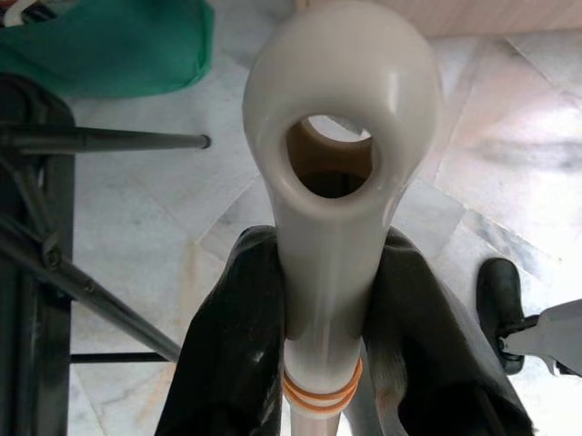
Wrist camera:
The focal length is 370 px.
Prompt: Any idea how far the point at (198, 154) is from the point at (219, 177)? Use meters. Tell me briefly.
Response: The estimated distance from the point at (219, 177) to the point at (198, 154) is 0.058 m.

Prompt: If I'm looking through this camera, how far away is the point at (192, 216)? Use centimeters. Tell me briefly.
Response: The camera sees the point at (192, 216) at a depth of 68.4 cm.

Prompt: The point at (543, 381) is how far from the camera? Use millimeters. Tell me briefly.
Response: The camera sees the point at (543, 381) at a depth of 643 mm.

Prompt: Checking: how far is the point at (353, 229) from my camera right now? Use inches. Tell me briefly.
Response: The point at (353, 229) is at a depth of 2.5 in.

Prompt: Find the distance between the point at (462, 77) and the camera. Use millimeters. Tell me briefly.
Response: From where the picture was taken, the point at (462, 77) is about 656 mm away.

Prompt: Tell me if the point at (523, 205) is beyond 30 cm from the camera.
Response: yes

